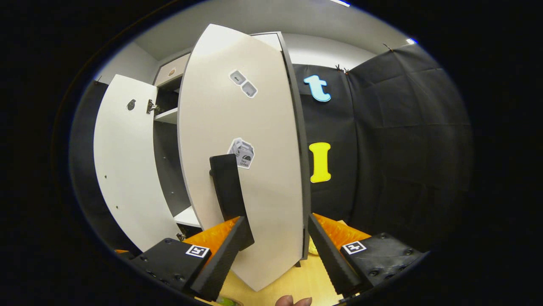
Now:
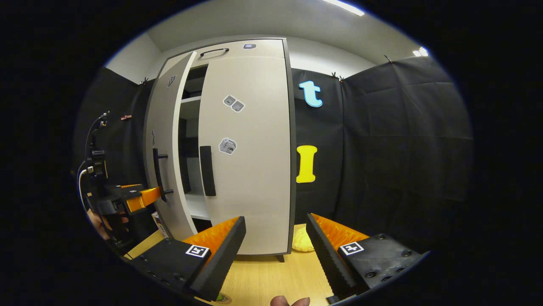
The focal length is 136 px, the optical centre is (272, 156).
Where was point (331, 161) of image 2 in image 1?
[345, 158]
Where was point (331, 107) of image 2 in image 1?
[340, 100]
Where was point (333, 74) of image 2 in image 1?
[337, 66]
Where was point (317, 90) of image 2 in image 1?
[323, 84]
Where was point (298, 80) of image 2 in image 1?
[303, 76]
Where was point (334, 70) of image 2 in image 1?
[338, 62]
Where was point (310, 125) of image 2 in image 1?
[321, 120]
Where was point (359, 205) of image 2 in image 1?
[377, 202]
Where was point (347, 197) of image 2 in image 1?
[364, 194]
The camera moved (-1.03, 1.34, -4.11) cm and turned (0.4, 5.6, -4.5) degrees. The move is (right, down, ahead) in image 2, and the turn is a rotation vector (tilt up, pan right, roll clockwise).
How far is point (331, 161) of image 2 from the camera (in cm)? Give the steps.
Match in image 1: (345, 158)
Lens distortion: too large to triangulate
Depth: about 106.1 cm
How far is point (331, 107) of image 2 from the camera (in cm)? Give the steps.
Match in image 1: (340, 100)
Lens distortion: too large to triangulate
Depth: about 102.8 cm
